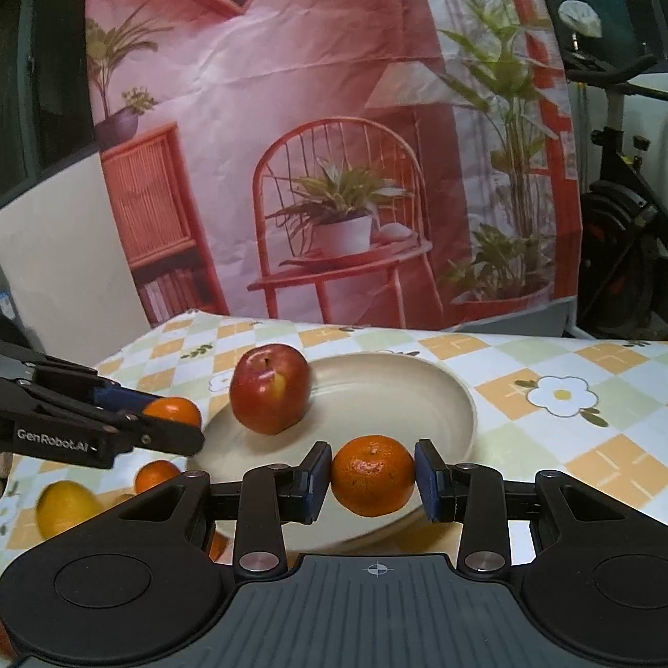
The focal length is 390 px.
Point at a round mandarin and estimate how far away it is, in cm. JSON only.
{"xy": [373, 474], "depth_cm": 12.7}
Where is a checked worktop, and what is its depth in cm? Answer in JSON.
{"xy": [622, 437], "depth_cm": 21.4}
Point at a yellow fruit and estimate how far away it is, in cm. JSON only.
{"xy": [65, 506], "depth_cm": 17.1}
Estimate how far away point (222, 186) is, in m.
0.757
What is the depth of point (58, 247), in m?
0.927
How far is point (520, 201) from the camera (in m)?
0.941
